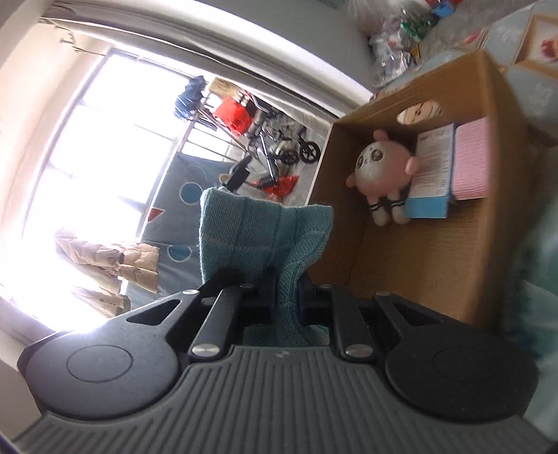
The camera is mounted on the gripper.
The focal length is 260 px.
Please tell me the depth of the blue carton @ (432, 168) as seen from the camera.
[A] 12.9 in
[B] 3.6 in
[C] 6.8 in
A
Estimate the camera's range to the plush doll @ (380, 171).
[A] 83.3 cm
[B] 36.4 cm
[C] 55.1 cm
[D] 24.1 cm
B
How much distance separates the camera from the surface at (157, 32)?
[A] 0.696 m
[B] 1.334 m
B
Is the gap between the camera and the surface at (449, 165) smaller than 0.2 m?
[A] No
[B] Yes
A
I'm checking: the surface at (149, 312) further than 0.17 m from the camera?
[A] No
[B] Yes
A
